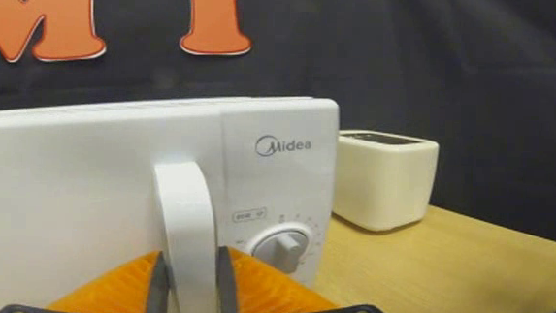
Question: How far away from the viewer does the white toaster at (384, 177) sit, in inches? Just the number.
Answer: 14.7

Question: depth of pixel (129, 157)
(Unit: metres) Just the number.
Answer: 0.117

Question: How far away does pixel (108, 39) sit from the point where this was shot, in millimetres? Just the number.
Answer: 536

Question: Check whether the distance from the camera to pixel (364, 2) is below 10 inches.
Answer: no

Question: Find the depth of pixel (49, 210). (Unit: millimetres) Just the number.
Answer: 108

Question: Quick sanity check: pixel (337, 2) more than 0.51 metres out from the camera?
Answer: yes

